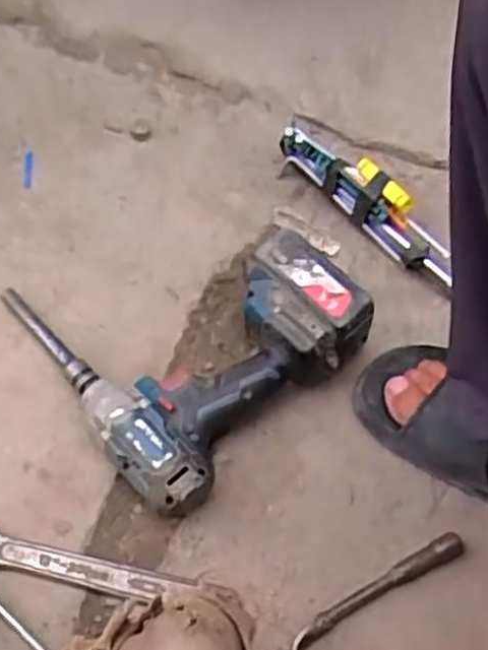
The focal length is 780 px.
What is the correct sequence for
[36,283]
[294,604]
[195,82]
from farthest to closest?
[195,82]
[36,283]
[294,604]

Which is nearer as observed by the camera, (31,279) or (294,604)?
(294,604)

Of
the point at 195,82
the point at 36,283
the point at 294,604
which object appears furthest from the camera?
the point at 195,82

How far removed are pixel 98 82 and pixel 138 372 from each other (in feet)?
1.013

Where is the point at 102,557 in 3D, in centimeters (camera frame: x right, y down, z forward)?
(-11.7, 19.1, 61.8)

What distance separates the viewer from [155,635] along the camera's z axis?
369mm

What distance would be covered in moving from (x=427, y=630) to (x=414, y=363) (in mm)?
229

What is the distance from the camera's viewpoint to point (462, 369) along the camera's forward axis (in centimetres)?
54.6

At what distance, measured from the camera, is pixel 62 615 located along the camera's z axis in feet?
1.943

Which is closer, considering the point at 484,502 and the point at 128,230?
the point at 484,502

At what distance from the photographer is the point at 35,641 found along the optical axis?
58.0 centimetres

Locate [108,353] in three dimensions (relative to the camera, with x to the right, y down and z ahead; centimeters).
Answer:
(-12.2, 2.8, 70.2)

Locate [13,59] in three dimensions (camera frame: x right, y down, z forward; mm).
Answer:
(-234, -263, 832)

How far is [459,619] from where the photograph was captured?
60.6cm

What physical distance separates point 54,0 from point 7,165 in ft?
0.612

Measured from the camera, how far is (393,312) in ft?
2.375

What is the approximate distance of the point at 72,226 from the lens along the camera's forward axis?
2.469 feet

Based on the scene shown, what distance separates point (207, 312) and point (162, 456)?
0.182m

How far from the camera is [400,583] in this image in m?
0.615

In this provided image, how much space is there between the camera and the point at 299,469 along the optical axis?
2.205ft

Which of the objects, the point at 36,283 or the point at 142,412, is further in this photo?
the point at 36,283

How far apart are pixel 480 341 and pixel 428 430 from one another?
0.484 ft

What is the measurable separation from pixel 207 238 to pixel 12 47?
0.290 meters
